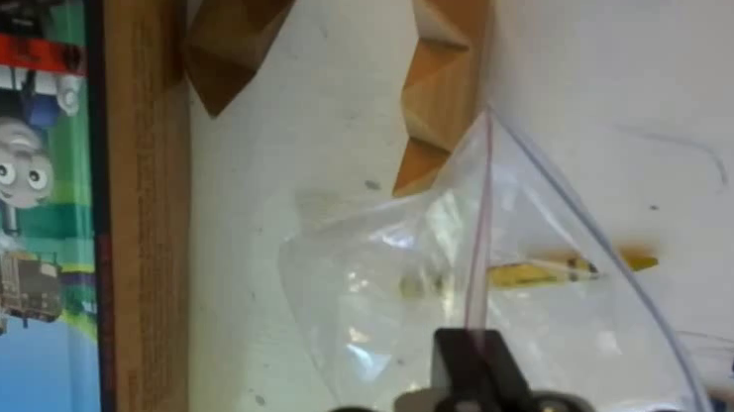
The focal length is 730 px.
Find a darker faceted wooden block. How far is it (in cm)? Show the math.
Pixel: (244, 26)
Edge pixels: (201, 1), (276, 37)
Apparent size = sqrt((276 - 201)**2 + (37 - 1)**2) = 83 px
Physical size ~ 2.6 cm
Depth = focal length * physical size / apparent size = 730 * 2.6 / 83 = 22.9 cm
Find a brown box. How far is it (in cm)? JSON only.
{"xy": [150, 189], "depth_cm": 24.5}
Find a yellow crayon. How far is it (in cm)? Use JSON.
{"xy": [556, 270], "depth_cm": 24.1}
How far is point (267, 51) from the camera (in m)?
0.248
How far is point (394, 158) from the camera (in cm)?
25.1
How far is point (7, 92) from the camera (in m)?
0.215
